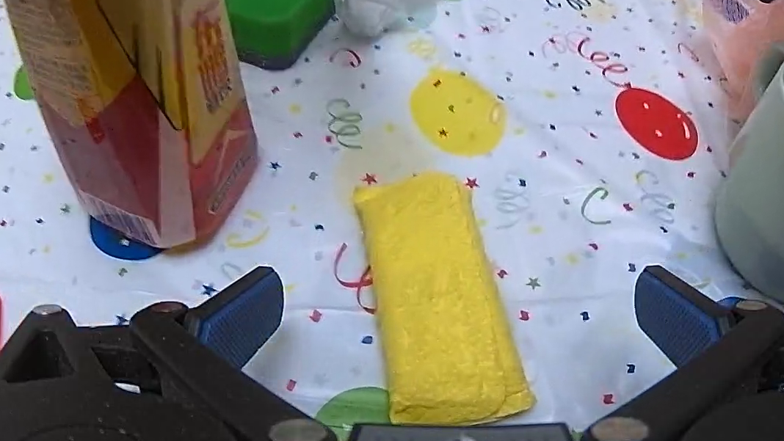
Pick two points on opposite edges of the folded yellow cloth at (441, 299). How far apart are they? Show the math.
Physical size ~ 3.9 cm
Endpoints: (375, 310), (498, 290)
Apparent size = sqrt((498 - 375)**2 + (310 - 290)**2) = 125 px
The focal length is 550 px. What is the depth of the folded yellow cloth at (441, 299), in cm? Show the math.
Depth = focal length * physical size / apparent size = 550 * 3.9 / 125 = 17.2 cm
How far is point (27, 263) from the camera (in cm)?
15.7
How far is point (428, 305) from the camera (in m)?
0.164
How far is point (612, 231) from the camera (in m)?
0.212
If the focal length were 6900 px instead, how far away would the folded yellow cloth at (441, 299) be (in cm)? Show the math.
Depth = focal length * physical size / apparent size = 6900 * 3.9 / 125 = 215.3 cm
